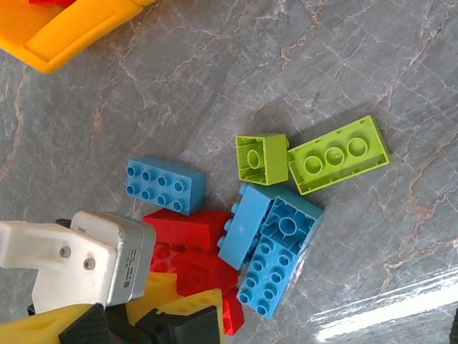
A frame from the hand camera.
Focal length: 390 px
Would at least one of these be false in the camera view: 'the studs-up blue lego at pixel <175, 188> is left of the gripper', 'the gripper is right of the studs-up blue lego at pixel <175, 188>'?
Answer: no
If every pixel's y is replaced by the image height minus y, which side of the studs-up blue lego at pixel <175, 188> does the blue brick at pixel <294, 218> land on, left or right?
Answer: right
